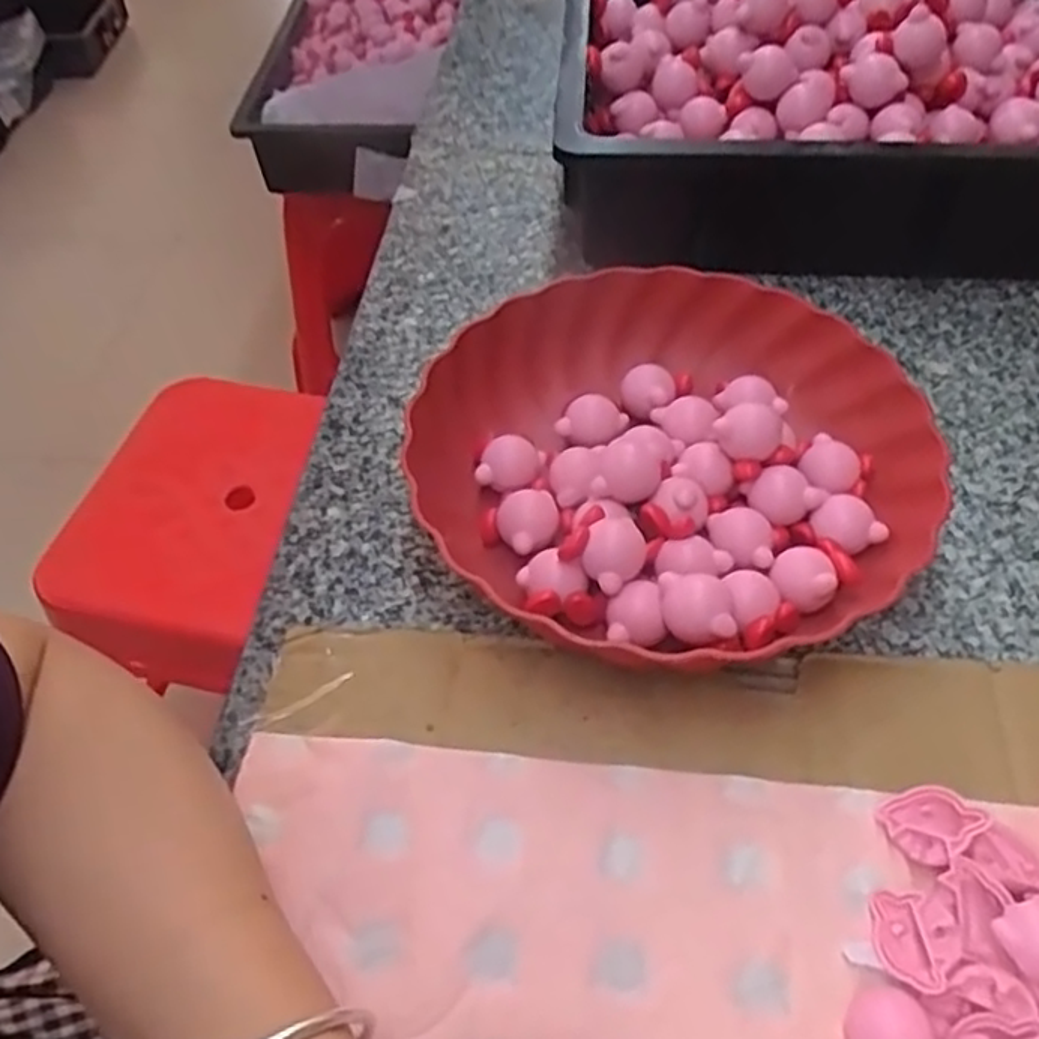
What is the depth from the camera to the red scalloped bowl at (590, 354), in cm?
44.4
